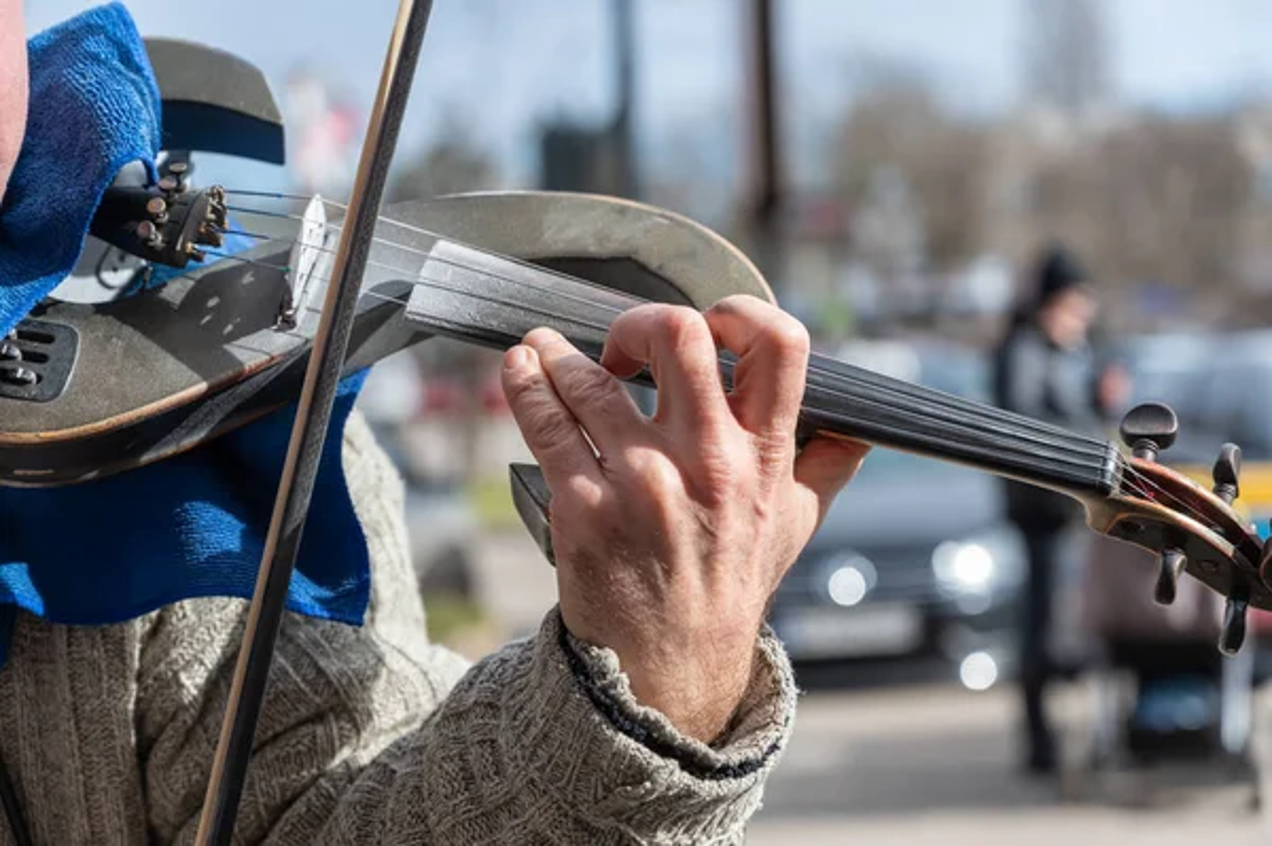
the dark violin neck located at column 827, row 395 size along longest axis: 23.1 centimetres.
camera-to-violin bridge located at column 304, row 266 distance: 89.6 centimetres.
